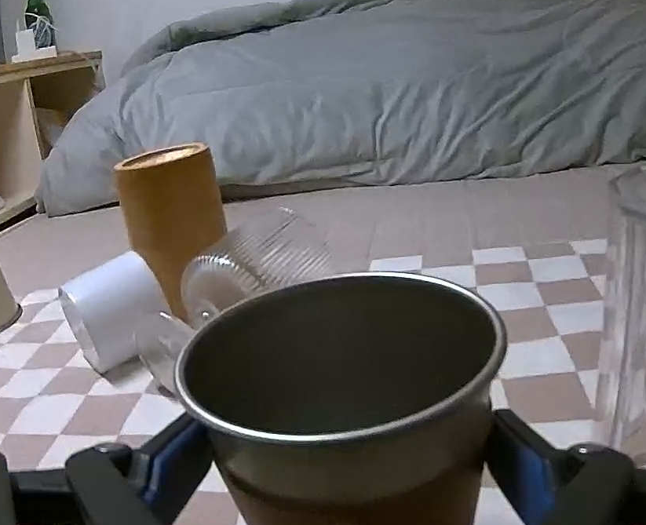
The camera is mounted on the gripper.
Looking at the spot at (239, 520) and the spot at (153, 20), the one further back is the spot at (153, 20).
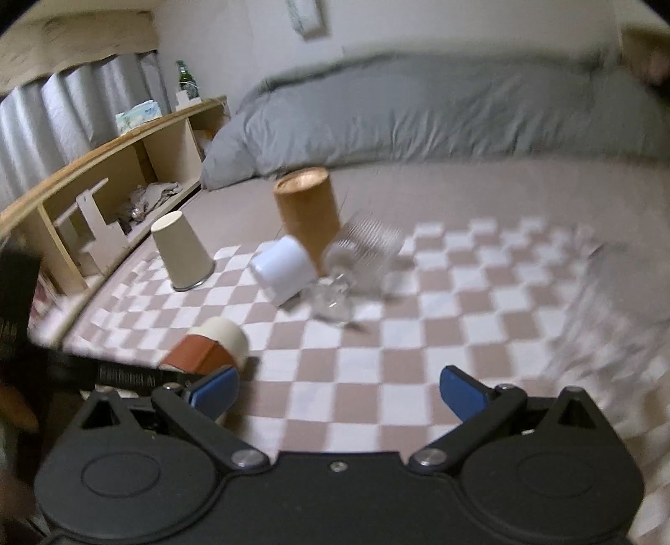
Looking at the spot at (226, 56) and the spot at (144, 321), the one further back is the spot at (226, 56).
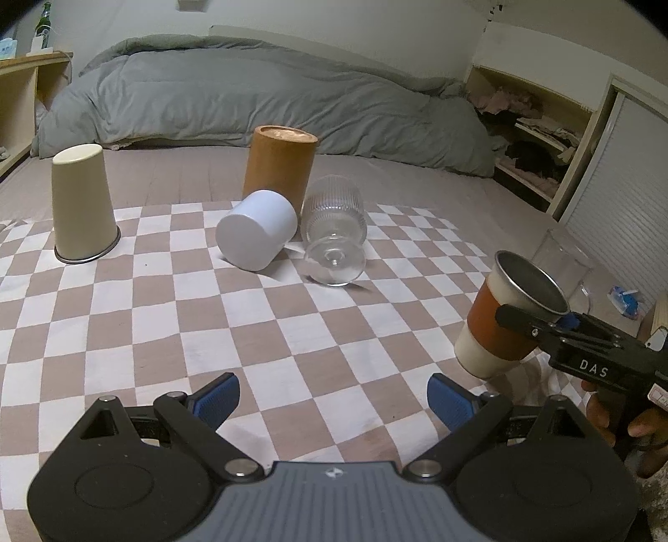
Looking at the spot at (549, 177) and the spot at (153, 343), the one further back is the spot at (549, 177).
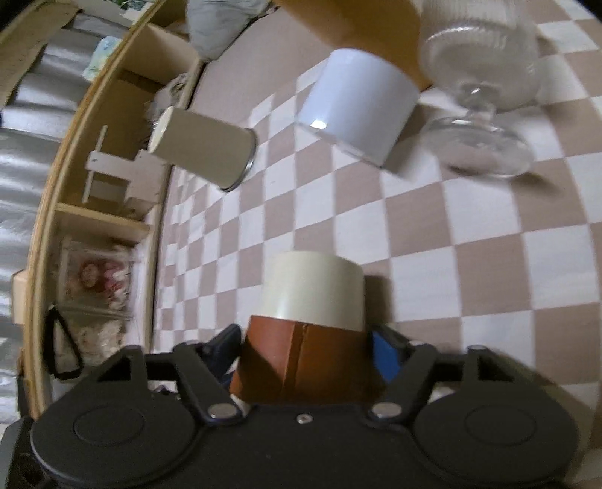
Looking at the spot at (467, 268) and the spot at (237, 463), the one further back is the spot at (467, 268).
